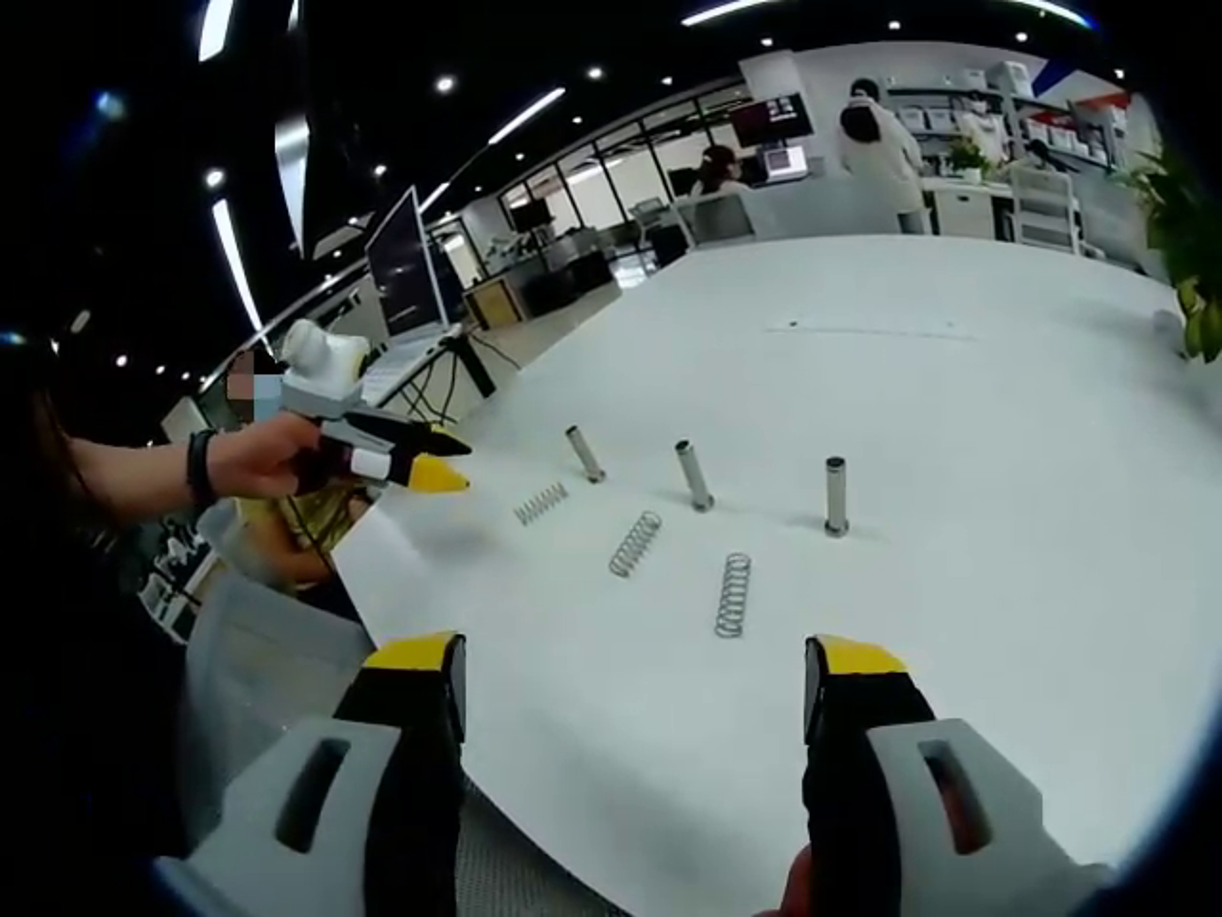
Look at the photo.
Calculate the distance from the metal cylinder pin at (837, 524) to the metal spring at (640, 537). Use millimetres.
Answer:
Just about 142 mm.
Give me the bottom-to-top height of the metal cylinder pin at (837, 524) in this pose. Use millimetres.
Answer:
It stands 57 mm high.
